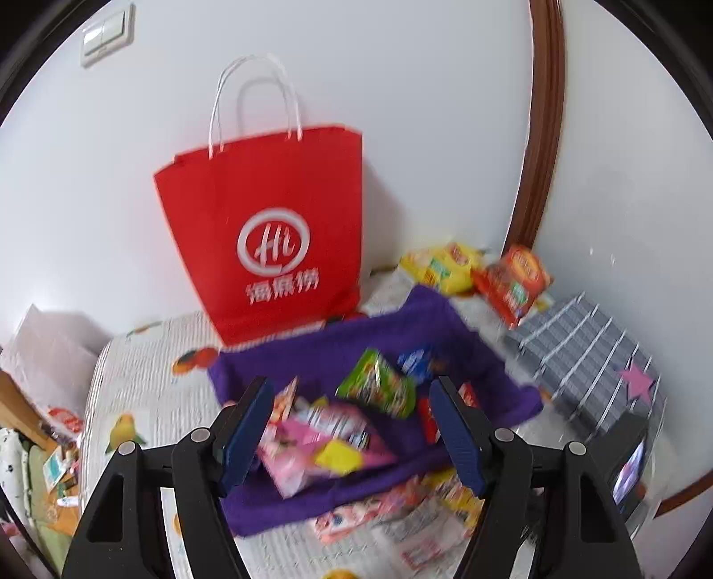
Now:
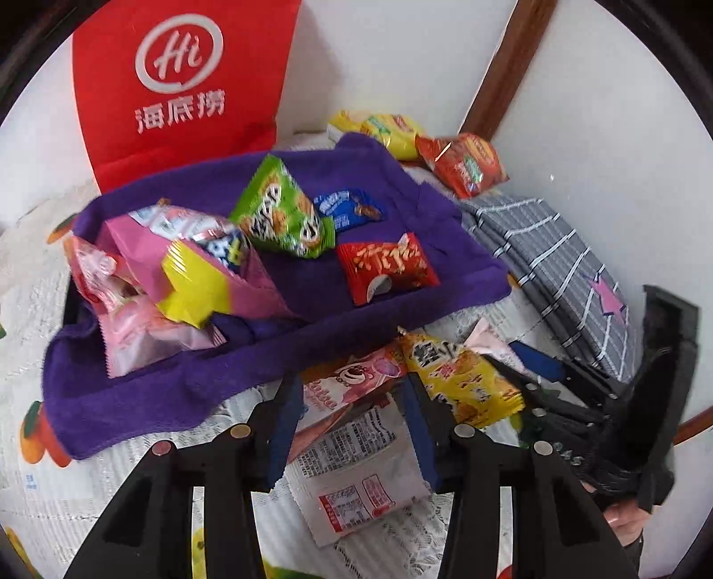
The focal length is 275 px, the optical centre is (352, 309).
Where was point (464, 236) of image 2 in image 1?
[505, 379]
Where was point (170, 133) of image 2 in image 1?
[276, 303]
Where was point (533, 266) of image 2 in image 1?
[561, 385]
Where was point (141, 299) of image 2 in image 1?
[293, 448]
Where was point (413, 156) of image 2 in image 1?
[470, 286]
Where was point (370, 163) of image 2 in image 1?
[435, 315]
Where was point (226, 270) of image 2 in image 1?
[361, 451]
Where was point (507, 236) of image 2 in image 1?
[543, 362]
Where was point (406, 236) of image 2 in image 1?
[464, 386]
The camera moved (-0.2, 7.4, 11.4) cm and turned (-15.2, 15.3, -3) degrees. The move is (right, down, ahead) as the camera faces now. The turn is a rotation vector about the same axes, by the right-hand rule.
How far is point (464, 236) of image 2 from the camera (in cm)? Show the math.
In image 1: (505, 379)
Lens distortion: too large to triangulate
Depth ≈ 22.6 cm
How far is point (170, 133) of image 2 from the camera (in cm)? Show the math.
In image 1: (276, 303)
Lens distortion: too large to triangulate
Depth ≈ 18.7 cm
